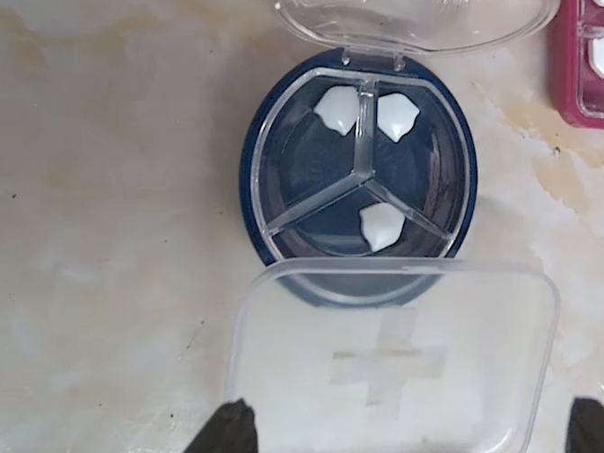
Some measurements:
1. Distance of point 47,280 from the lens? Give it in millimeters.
181 millimeters
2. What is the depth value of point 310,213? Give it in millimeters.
178 millimeters
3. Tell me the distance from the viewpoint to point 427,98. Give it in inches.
7.2 inches
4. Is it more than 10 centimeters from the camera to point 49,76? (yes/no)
Yes
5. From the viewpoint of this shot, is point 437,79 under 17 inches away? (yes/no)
Yes
